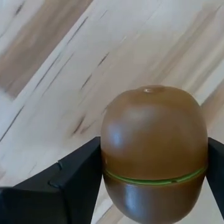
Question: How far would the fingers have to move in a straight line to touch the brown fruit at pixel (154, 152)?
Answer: approx. 0.032m

